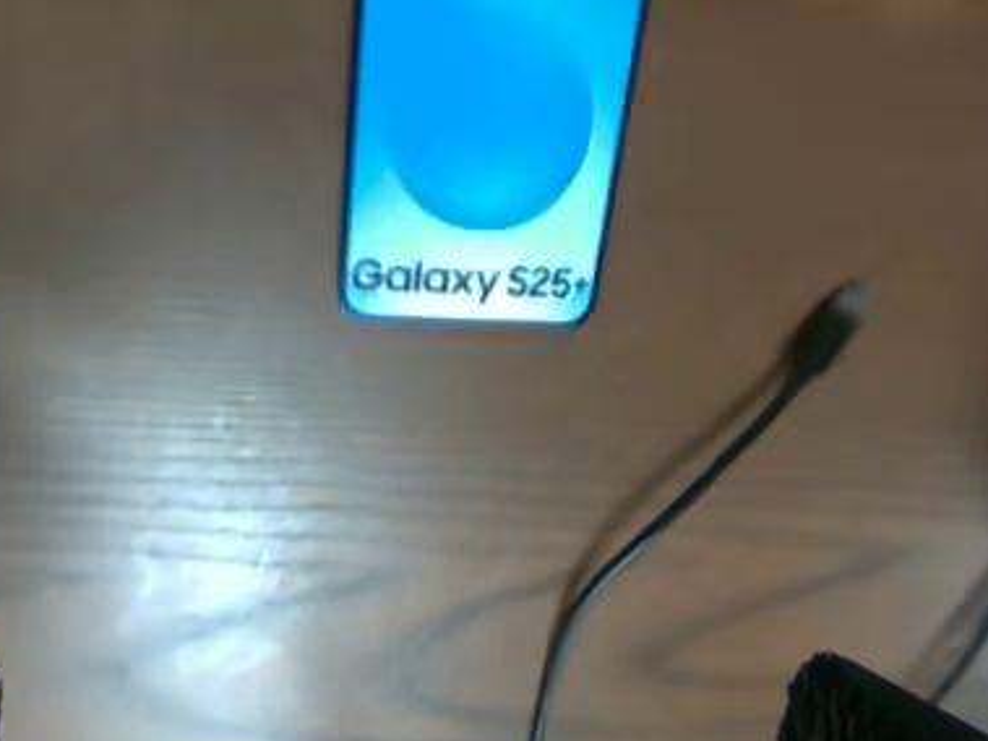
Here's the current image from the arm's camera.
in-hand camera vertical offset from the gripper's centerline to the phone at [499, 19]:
67 mm up
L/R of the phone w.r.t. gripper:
right
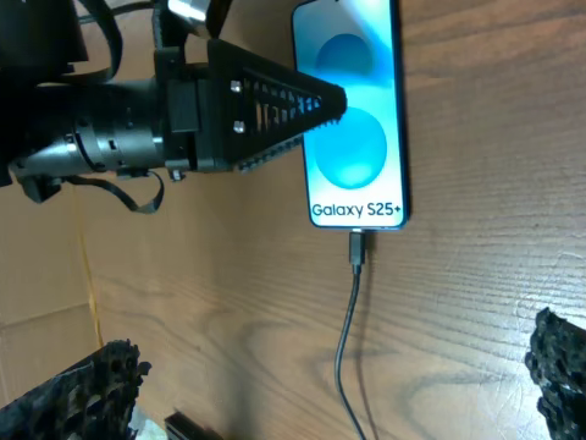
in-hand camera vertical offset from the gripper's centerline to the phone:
76 mm up
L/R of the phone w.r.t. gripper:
right
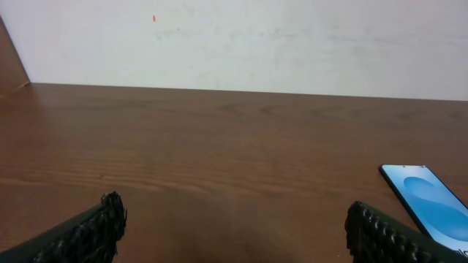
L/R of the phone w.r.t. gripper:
right
